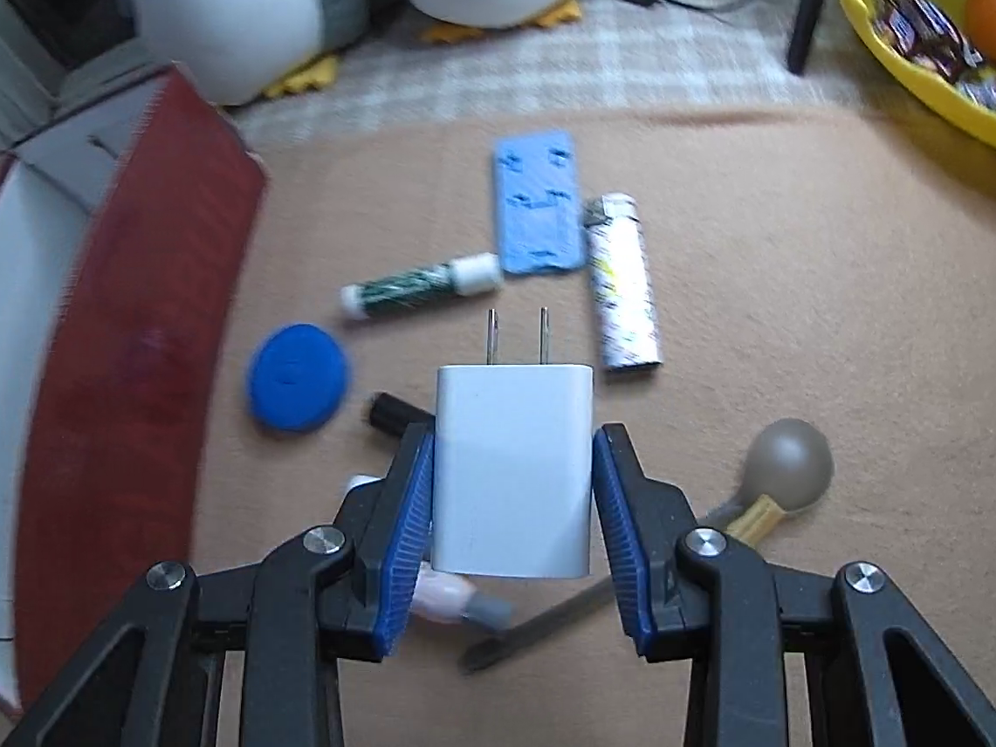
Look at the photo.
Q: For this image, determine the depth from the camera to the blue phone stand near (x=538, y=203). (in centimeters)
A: 25.0 centimeters
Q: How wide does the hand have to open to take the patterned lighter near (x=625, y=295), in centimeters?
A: 2.6 centimeters
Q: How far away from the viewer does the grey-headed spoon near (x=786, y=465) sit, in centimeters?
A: 18.1 centimeters
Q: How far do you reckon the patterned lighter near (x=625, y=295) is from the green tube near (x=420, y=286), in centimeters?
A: 8.8 centimeters
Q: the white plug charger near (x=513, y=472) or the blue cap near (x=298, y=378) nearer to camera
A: the white plug charger
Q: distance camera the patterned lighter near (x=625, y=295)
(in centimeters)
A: 22.1 centimeters
